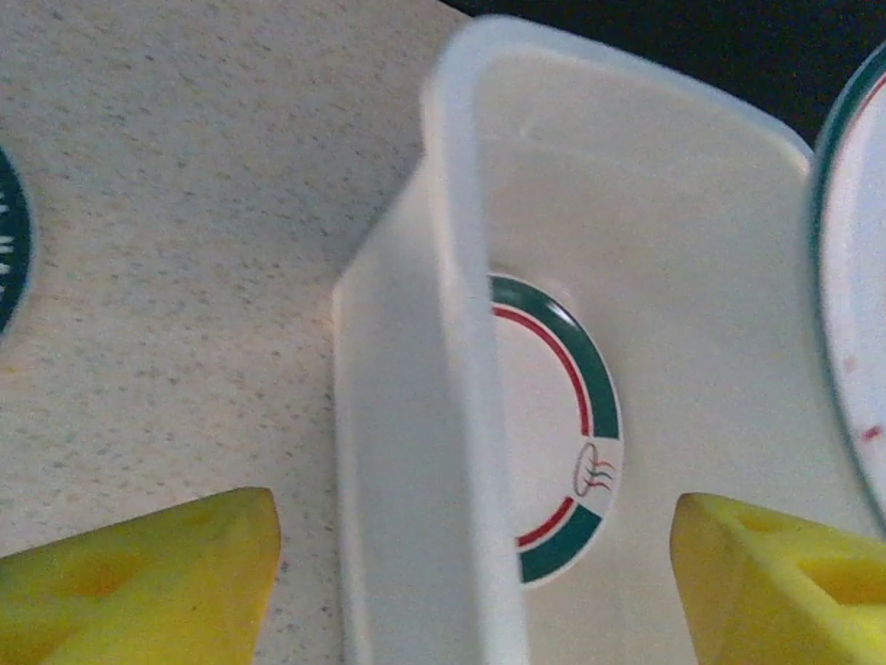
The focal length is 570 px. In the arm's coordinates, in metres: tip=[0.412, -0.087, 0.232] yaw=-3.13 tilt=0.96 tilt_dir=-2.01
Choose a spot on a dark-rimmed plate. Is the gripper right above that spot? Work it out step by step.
Dark-rimmed plate: at (8, 245)
Where the gripper would land: (235, 522)
Error right in the image ≈ -0.112 m
Error up in the image ≈ 0.110 m
Image right, in the arm's axes = (cos(yaw), sin(yaw)) = (cos(-3.13), sin(-3.13)) = (-1.000, -0.012)
Image up, in the arm's axes = (-sin(yaw), cos(yaw)) = (0.012, -1.000)
Move = error right × image right + error up × image up = -0.112 × (-1.000, -0.012) + 0.110 × (0.012, -1.000) = (0.113, -0.109) m
Goal = tip + move = (0.412, -0.087) + (0.113, -0.109) = (0.525, -0.196) m
Distance to move = √(0.113² + (-0.109)²) = 0.157 m
Lined up (within 0.02 m)? 0.157 ≥ 0.02, so no
